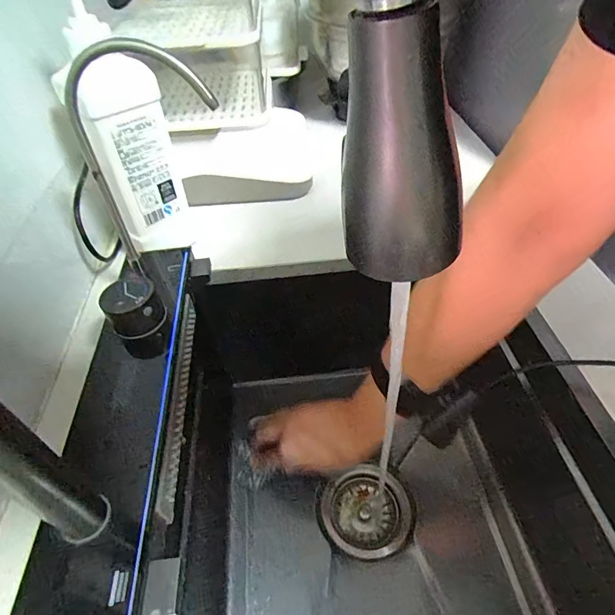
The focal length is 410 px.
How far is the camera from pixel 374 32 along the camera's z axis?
0.122 metres

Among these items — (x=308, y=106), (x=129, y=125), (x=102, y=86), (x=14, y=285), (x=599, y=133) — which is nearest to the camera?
(x=599, y=133)

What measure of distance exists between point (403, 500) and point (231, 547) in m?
0.215

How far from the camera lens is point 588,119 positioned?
231mm

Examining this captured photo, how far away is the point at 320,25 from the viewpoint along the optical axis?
652 mm

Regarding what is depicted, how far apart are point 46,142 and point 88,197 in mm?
70

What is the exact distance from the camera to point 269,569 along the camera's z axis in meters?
0.457

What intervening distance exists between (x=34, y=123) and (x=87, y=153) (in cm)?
14.1

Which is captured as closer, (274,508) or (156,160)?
(156,160)

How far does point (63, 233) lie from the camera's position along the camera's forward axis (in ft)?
1.540

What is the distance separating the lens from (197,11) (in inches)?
24.25

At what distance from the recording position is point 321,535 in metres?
0.494

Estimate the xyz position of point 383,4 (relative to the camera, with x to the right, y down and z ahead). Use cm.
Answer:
(2.2, -8.7, 11.7)

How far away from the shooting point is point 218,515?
0.477 m

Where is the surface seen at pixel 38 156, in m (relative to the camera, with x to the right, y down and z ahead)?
(-0.298, -0.167, 0.452)

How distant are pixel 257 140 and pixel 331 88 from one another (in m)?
0.303

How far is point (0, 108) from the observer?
16.38 inches

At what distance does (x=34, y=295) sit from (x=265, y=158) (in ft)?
1.110

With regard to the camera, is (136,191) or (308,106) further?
(308,106)

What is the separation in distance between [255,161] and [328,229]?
0.140m

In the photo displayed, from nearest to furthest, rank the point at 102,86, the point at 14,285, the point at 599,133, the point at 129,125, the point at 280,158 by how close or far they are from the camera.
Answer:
the point at 599,133 → the point at 102,86 → the point at 129,125 → the point at 14,285 → the point at 280,158

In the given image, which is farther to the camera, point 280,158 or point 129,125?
point 280,158

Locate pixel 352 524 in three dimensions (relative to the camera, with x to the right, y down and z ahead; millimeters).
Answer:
(57, 274, 516)
